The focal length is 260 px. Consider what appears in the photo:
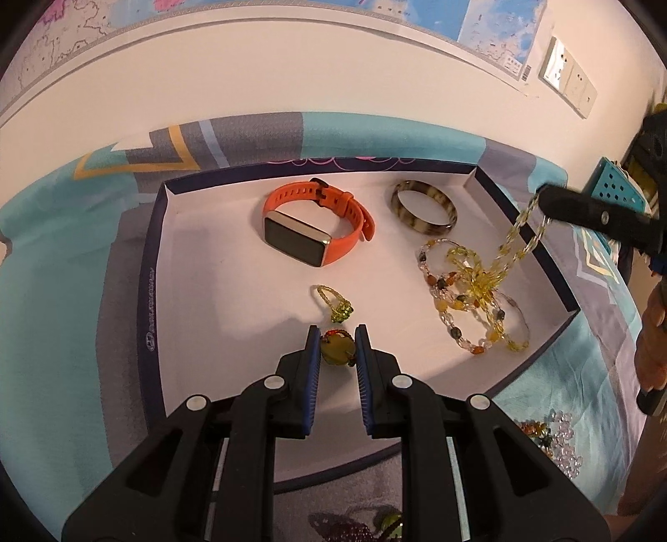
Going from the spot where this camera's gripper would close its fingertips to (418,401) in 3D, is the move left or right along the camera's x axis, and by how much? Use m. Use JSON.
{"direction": "right", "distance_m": 0.025}

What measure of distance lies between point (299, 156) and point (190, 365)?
0.650 feet

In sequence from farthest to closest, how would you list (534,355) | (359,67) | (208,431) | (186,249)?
(359,67), (186,249), (534,355), (208,431)

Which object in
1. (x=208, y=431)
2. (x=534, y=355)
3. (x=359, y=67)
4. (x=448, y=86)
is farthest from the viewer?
(x=448, y=86)

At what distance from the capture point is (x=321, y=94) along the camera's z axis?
20.3cm

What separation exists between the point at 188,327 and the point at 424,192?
220 mm

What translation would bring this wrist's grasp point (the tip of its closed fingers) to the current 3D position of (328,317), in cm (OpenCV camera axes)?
(-0.4, -0.7, 1.0)

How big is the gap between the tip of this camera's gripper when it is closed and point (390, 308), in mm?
40

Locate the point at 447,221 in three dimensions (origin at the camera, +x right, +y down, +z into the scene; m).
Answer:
(0.097, -0.041, 0.206)

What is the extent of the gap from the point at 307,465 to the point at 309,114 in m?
0.260

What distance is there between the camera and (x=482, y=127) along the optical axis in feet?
0.908

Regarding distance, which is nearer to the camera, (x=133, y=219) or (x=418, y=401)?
(x=418, y=401)

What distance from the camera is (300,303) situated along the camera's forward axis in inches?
5.60

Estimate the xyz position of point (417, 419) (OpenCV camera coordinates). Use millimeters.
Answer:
(23, 42, 60)

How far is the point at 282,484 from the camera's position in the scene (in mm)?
69

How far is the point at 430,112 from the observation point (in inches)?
9.68

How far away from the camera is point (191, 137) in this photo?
17.5 centimetres

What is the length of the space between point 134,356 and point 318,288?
0.118 m

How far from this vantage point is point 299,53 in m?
0.164

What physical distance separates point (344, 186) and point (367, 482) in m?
0.201

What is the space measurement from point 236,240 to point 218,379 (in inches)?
3.49

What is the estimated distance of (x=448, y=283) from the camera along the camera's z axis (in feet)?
0.533

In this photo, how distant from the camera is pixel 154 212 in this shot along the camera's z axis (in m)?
0.126

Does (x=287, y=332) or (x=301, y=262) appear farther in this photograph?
(x=301, y=262)

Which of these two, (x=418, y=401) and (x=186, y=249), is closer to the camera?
(x=418, y=401)

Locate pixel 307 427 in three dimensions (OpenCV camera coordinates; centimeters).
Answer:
(-0.8, 4.7, 6.5)

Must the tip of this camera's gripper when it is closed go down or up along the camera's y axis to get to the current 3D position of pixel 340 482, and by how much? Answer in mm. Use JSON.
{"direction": "down", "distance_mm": 68}
